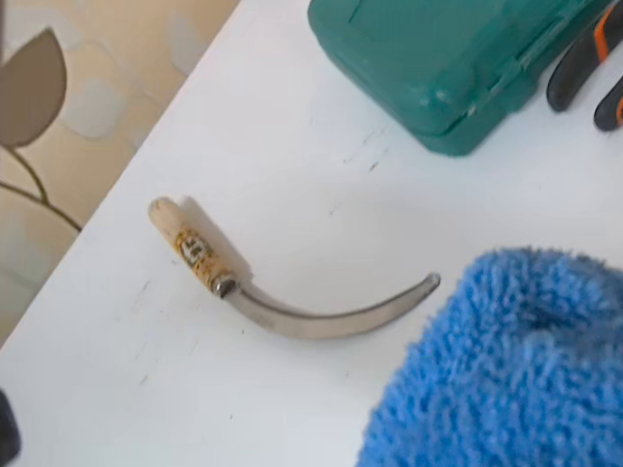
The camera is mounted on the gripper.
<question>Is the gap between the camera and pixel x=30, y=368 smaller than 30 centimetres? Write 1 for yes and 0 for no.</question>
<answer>0</answer>
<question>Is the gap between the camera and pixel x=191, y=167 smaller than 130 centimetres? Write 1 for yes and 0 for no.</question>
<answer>1</answer>
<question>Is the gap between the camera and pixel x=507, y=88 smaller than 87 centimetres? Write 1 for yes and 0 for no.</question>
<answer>1</answer>
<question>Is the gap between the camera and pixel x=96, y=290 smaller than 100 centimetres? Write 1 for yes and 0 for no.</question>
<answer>1</answer>
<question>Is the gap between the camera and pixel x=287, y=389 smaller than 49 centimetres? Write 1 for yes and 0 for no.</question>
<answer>1</answer>
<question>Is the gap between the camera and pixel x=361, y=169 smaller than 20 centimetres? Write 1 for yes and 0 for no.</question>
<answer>0</answer>
